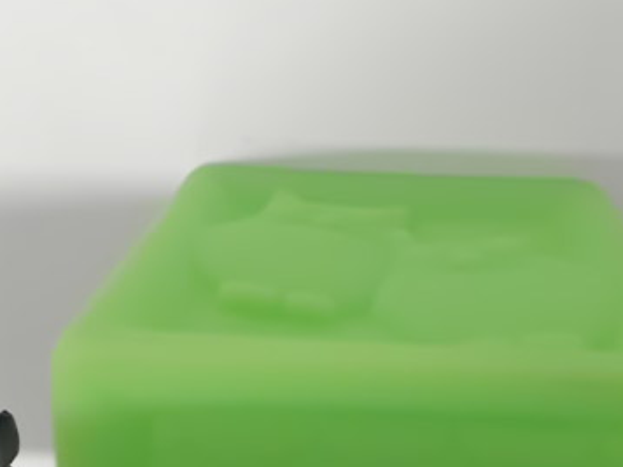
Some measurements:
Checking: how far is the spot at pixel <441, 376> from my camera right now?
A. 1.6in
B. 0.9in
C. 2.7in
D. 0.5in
C
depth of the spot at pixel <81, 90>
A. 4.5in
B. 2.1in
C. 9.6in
A
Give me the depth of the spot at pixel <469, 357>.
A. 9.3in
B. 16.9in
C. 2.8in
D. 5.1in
C
